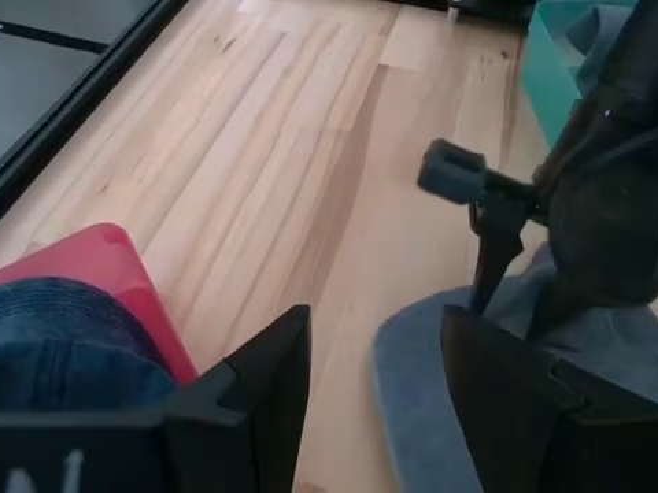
### Estimate the vertical offset, in the gripper's frame, from the end-effector axis to the blue denim hat at x=40, y=348. Measure in centimeters. Positive means down.
5.1

### Estimate the vertical offset, in the gripper's frame, from the end-effector axis to the teal tray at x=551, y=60. Measure in centimeters. Count down as positive.
-8.1

### Is the teal tray left or right of the gripper, and by how much, in centimeters? Count right as positive.
17.8

### Would a move to the left bring the gripper in line with the blue denim hat at x=40, y=348? (Y/N)
Y

### Can you tell how far the blue denim hat at x=40, y=348 is from the camera, in centimeters?
19.4

